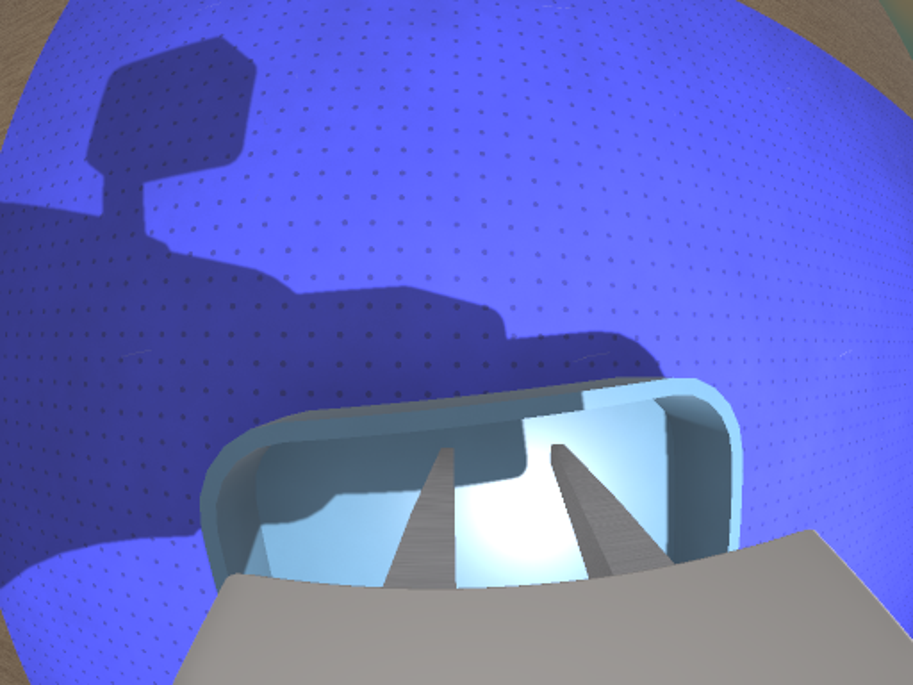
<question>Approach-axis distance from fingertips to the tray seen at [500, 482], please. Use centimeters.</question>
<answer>2.3 cm</answer>
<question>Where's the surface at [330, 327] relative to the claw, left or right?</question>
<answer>left</answer>
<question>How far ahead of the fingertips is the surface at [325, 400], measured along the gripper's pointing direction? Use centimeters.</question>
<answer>3.1 cm</answer>
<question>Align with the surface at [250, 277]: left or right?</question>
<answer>left</answer>
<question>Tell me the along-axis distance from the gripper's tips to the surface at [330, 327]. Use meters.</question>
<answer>0.042 m</answer>
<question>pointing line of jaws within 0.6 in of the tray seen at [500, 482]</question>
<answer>no</answer>
